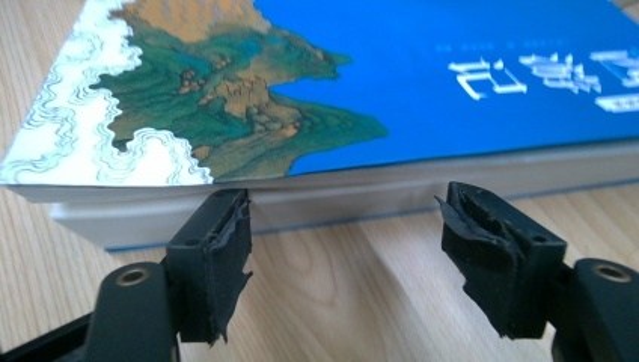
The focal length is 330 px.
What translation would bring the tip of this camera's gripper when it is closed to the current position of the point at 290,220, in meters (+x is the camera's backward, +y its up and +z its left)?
(-0.007, -0.008, 0.019)

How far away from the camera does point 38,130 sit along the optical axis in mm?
75

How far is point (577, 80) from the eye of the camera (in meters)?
0.126

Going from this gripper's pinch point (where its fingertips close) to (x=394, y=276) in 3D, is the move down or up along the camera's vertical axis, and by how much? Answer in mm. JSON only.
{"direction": "down", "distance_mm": 29}

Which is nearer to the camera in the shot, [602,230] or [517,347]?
[517,347]

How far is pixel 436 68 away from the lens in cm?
12.4

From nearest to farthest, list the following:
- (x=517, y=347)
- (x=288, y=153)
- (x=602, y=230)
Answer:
(x=288, y=153), (x=517, y=347), (x=602, y=230)

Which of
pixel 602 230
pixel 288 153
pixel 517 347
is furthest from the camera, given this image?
pixel 602 230

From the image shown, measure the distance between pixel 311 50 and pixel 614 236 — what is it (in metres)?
0.148

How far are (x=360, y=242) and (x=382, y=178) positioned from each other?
0.032 meters

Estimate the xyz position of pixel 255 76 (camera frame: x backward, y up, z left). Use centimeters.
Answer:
(-9.3, 3.0, 1.8)

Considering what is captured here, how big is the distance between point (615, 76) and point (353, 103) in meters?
0.114

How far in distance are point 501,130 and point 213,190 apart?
0.313ft

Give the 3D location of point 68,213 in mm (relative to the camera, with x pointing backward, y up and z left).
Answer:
(-78, -8, 60)

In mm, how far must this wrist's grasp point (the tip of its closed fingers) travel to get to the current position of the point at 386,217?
28

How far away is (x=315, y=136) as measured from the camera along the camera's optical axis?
0.272 ft

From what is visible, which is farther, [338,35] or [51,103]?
[338,35]

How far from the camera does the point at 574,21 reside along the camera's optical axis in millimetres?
146

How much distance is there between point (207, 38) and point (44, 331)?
0.362 ft

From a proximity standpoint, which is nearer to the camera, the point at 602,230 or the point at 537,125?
the point at 537,125

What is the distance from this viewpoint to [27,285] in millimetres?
108

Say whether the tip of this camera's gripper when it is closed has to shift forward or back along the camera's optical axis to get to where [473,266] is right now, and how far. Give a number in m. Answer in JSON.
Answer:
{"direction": "back", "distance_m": 0.034}

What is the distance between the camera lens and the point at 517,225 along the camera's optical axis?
7.1 cm

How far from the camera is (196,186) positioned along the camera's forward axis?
0.074 m

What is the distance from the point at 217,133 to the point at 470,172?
7.2 centimetres

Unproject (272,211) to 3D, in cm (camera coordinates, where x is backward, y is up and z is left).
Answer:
(-9.3, -0.9, 1.3)

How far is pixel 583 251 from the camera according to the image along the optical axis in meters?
0.134
